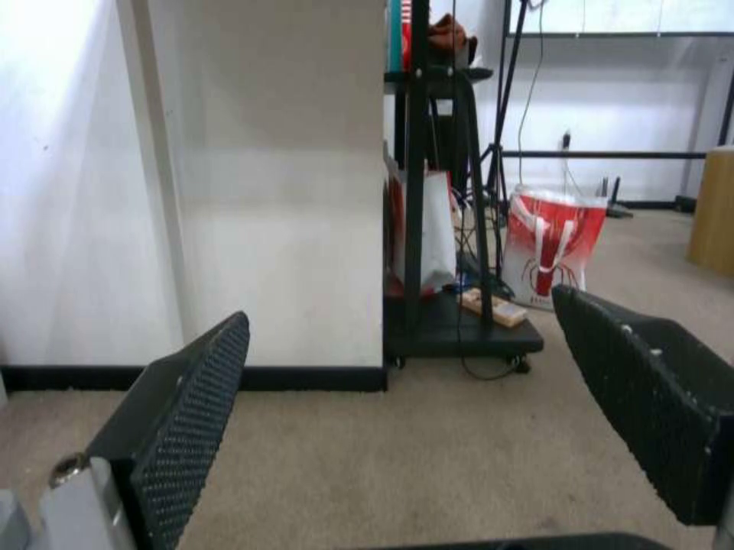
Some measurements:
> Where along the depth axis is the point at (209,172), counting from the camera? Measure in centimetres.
79.5 cm
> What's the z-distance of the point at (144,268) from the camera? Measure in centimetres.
85.0 cm
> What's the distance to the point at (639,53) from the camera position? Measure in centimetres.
269.3 cm
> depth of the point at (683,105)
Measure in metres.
2.778 m
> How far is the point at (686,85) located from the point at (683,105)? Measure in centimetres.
10.5 cm
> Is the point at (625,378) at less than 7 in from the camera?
yes
